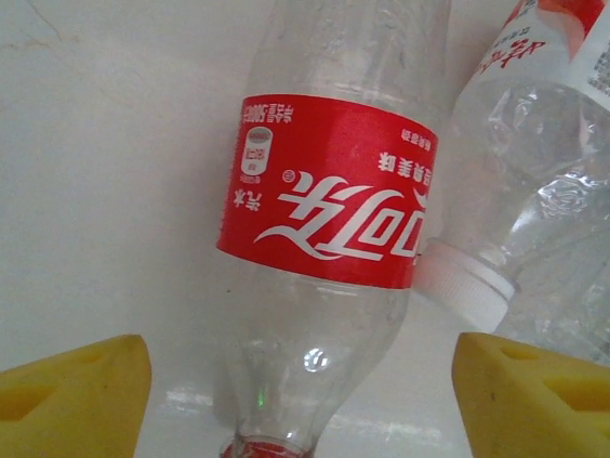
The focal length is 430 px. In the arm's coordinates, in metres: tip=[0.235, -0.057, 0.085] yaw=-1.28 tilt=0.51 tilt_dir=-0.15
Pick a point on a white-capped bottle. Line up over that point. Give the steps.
White-capped bottle: pixel (553, 155)
Spot straight below the gripper: (286, 335)
Gap right in the image ≈ 0.084 m
Gap up in the image ≈ 0.047 m
Image right, in the arm's axes = (cos(yaw), sin(yaw)) = (cos(-1.28), sin(-1.28)) = (0.287, -0.958)
Image up, in the arm's axes = (-sin(yaw), cos(yaw)) = (0.958, 0.287)
Move = gap right * image right + gap up * image up = 0.084 * (0.287, -0.958) + 0.047 * (0.958, 0.287) = (0.069, -0.067) m
Goal = tip + move = (0.235, -0.057) + (0.069, -0.067) = (0.304, -0.124) m
Length of the move = sqrt(0.069^2 + (-0.067)^2) = 0.096 m
Lined up already (within 0.02 m)? 0.096 >= 0.02, so no
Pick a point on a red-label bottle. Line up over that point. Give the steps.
Red-label bottle: pixel (326, 198)
Spot straight below the gripper: (286, 335)
Gap right in the image ≈ 0.009 m
Gap up in the image ≈ 0.035 m
Image right, in the arm's axes = (cos(yaw), sin(yaw)) = (cos(-1.28), sin(-1.28)) = (0.287, -0.958)
Image up, in the arm's axes = (-sin(yaw), cos(yaw)) = (0.958, 0.287)
Move = gap right * image right + gap up * image up = 0.009 * (0.287, -0.958) + 0.035 * (0.958, 0.287) = (0.036, 0.001) m
Goal = tip + move = (0.235, -0.057) + (0.036, 0.001) = (0.271, -0.056) m
Length of the move = sqrt(0.036^2 + 0.001^2) = 0.036 m
Lined up already (within 0.02 m)? 0.036 >= 0.02, so no
